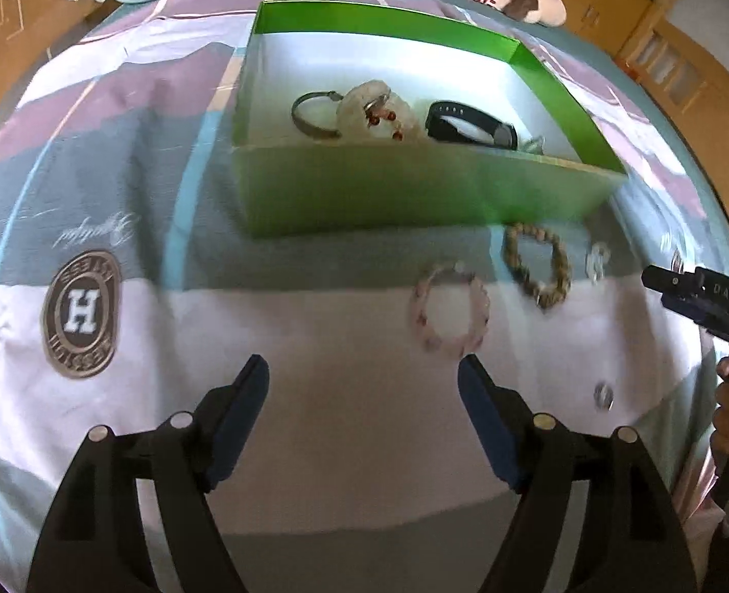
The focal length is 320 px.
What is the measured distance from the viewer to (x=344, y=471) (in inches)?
5.42

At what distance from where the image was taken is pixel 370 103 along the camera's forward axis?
0.571 feet

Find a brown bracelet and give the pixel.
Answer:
[538, 265]

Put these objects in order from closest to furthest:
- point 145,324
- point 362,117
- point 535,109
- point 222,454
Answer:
point 222,454 → point 145,324 → point 362,117 → point 535,109

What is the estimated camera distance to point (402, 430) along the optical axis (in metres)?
0.150

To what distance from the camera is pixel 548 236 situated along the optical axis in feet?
0.694

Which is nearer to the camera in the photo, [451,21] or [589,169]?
[589,169]

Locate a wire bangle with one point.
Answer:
(313, 115)

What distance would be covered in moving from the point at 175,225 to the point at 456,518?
23.6 cm

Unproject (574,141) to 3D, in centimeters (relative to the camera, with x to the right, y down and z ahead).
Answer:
(19.2, -13.7, 21.3)

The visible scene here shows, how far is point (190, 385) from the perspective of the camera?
5.38 inches

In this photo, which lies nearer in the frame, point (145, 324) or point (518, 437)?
point (518, 437)

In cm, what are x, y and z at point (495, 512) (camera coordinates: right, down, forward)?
(7.6, 12.7, 14.0)

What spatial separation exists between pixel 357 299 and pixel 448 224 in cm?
8.1

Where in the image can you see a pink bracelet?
(452, 312)

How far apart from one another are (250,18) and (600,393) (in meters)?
0.565

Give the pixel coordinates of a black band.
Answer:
(469, 125)

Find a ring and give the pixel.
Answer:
[603, 395]

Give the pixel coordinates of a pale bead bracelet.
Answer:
(481, 314)

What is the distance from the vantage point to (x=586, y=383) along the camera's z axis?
18.0cm

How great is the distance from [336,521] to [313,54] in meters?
0.356

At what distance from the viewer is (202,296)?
15.3cm

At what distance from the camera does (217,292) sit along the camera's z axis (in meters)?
0.156
